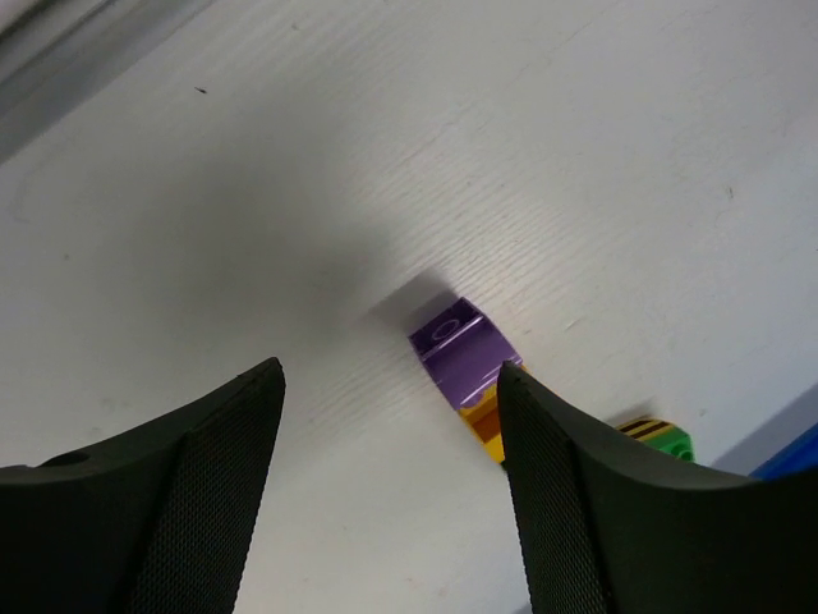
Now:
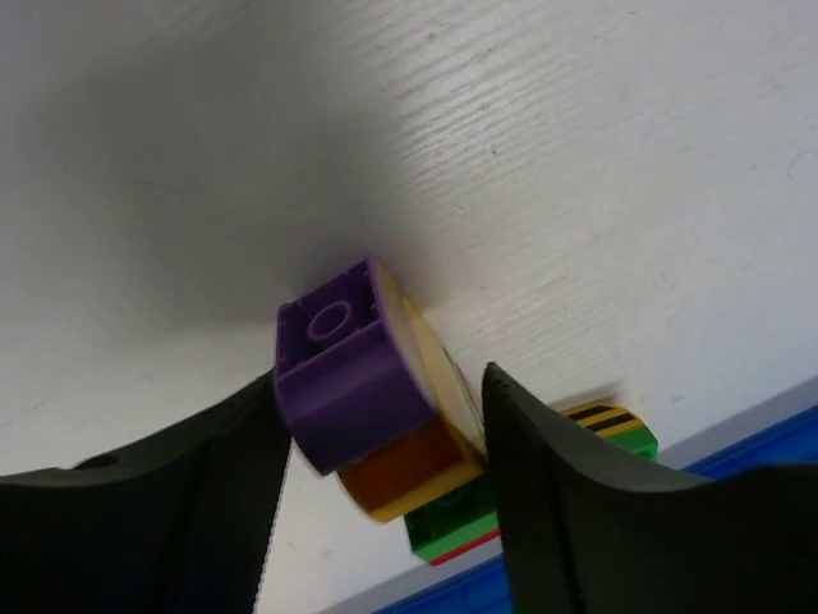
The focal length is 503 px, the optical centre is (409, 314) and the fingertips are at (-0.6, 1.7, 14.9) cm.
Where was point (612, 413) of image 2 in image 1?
[650, 424]
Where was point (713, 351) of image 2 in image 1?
[717, 365]
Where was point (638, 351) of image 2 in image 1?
[656, 371]
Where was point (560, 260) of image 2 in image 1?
[576, 306]
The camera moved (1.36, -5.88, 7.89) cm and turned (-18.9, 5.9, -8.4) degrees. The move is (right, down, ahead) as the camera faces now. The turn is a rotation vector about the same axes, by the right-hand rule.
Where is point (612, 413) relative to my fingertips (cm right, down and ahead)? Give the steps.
In image 1: (650, 424)
Lens distortion: small
With the camera's turn undone = (650, 424) rotated by (18.9, -5.9, 8.4) degrees = (578, 284)
Shift in y = 284 − 413 = -129 px
Pixels from centre = 284 − 314 = -30 px
Depth = (focal length × move down − pixels from centre × move ahead) ÷ shift = (503 × (-5.88) − (-30) × 7.89) ÷ (-129) = (-2957.64 − (-236.7)) ÷ (-129) = -2720.94 ÷ (-129) = 21.1 cm
Right of the camera = (x − centre x) × depth ÷ focal length = (612 − 409) × 21.1 ÷ 503 = 8.5 cm
Down from the camera = (y − centre y) × depth ÷ focal length = (413 − 314) × 21.1 ÷ 503 = 4.2 cm
Offset = (right, down, depth) − fingertips = (8.5, 4.2, 21.1) − (-0.6, 1.7, 14.9) = (9.1, 2.5, 6.2) cm
Would closing now pinch that exact spot? no
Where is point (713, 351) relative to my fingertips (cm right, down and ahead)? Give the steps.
In image 1: (717, 365)
Lens distortion: small
With the camera's turn undone = (717, 365) rotated by (18.9, -5.9, 8.4) degrees = (653, 239)
Shift in y = 239 − 351 = -112 px
Pixels from centre = 239 − 314 = -75 px
Depth = (focal length × move down − pixels from centre × move ahead) ÷ shift = (503 × (-5.88) − (-75) × 7.89) ÷ (-112) = (-2957.64 − (-591.75)) ÷ (-112) = -2365.89 ÷ (-112) = 21.1 cm
Right of the camera ≈ 12.9 cm
Down from the camera ≈ 1.6 cm
Offset = (right, down, depth) − fingertips = (12.9, 1.6, 21.1) − (-0.6, 1.7, 14.9) = (13.5, -0.1, 6.2) cm
Would closing now pinch that exact spot? no
